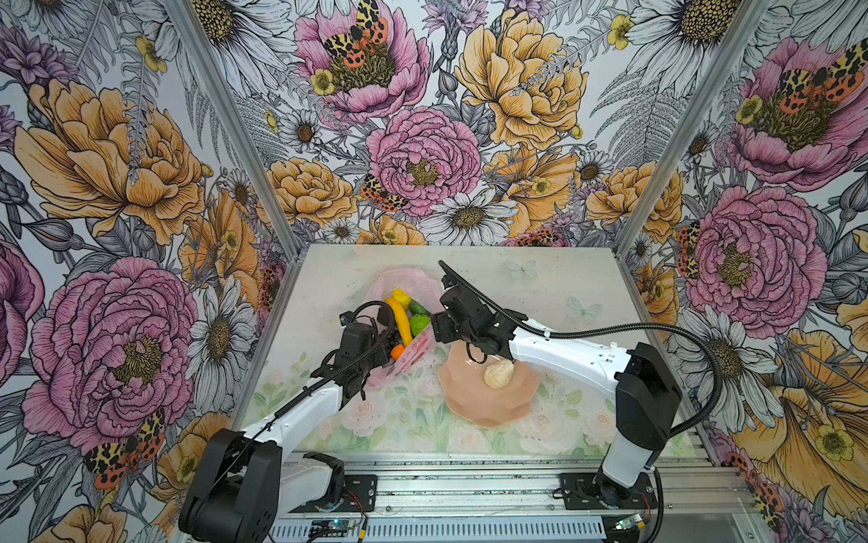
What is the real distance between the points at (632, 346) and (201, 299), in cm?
89.3
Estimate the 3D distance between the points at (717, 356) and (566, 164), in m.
0.641
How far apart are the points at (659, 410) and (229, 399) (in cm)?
97.5
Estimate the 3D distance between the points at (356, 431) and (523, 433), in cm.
40.7
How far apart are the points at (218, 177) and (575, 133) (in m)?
0.952
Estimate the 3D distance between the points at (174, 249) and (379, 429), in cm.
60.5
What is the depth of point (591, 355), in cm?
50.7
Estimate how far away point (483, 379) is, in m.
0.897
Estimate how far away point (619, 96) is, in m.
0.882
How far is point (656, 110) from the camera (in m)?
0.909
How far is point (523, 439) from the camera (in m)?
0.833
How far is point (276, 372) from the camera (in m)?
0.944
